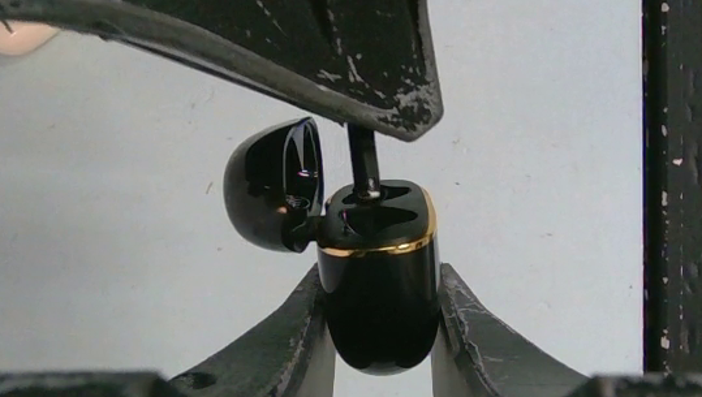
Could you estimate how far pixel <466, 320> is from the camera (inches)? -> It's roughly 4.0in from the lens.
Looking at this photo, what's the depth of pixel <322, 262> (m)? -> I'd estimate 0.101m.
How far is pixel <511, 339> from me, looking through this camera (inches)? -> The camera is 3.6in from pixel <511, 339>.
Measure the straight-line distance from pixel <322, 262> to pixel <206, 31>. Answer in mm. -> It's about 43mm.
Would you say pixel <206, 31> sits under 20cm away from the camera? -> yes
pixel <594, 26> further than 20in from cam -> no
